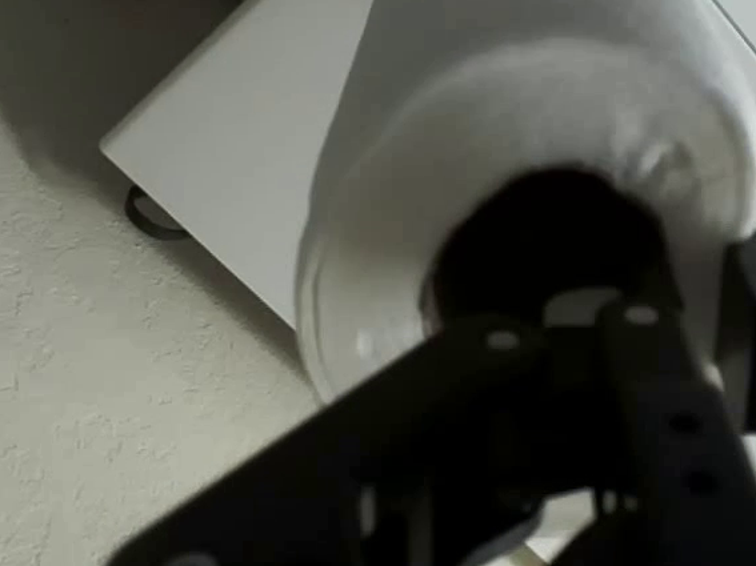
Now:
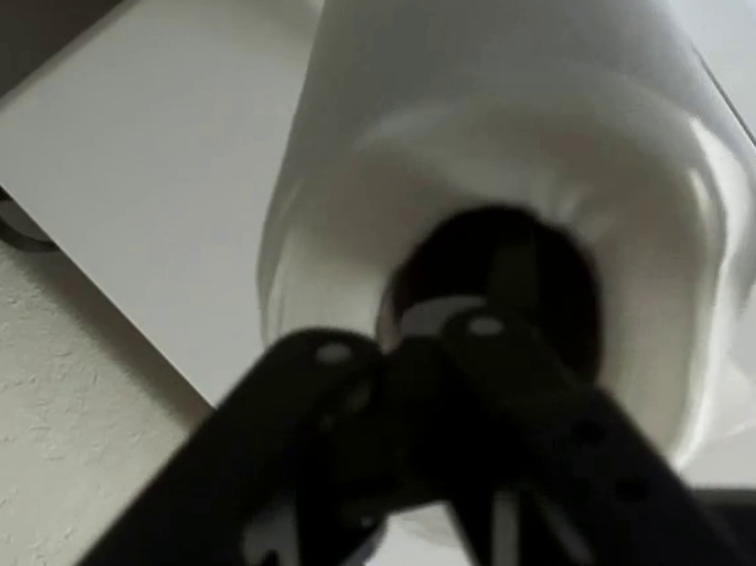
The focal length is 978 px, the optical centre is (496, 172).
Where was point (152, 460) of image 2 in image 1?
[288, 414]
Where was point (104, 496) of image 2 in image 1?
[248, 446]
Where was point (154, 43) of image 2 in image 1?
[255, 54]
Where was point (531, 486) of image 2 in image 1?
on the gripper
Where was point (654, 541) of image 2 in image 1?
on the gripper
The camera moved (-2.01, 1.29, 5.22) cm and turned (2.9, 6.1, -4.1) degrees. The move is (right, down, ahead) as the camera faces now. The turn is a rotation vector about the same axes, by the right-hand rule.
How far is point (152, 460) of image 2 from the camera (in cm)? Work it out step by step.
In image 1: (288, 414)
Lens distortion: small
Corrected for the turn = (288, 414) rotated by (-2.9, -6.1, 4.1) degrees = (153, 455)
Parallax in y = 455 - 460 = -5 px, too small to triangulate
Depth: about 60.0 cm
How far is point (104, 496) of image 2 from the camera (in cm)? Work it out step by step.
In image 1: (248, 446)
Lens distortion: small
Corrected for the turn = (248, 446) rotated by (-2.9, -6.1, 4.1) degrees = (107, 488)
Parallax in y = 488 - 496 = -8 px, too small to triangulate
Depth: about 56.2 cm
